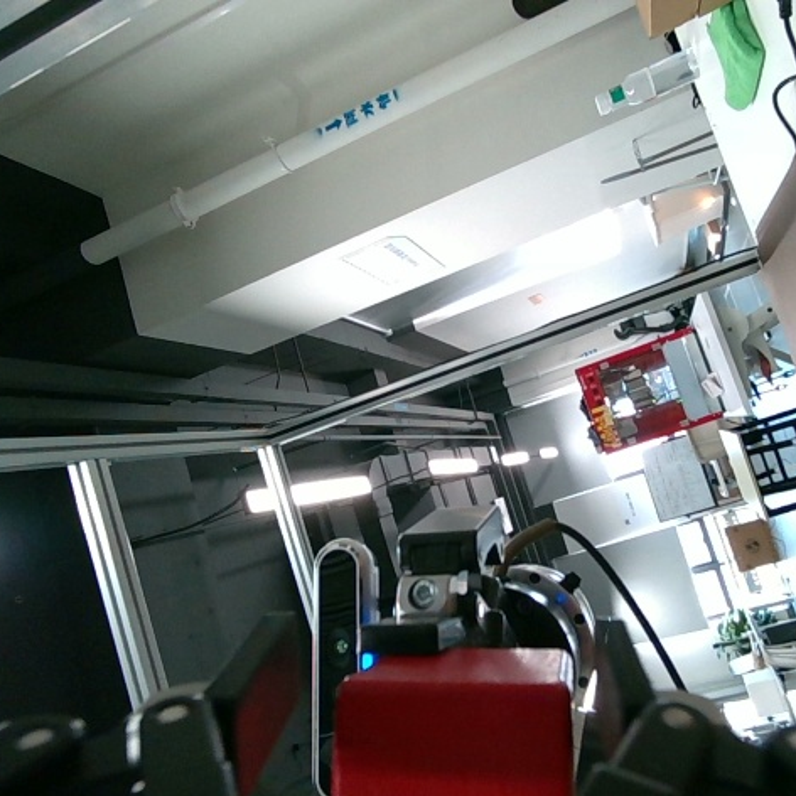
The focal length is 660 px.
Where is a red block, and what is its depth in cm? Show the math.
Pixel: (462, 729)
Edge pixels: (336, 729), (570, 729)
Size in the image = 570 − 336 = 234 px
Actual size ≈ 6.6 cm
Distance = focal length × actual size ÷ size in the image = 660 × 6.6 ÷ 234 = 18.6 cm
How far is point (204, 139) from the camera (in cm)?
308.4
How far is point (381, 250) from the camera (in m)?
3.182
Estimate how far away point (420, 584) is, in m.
0.282
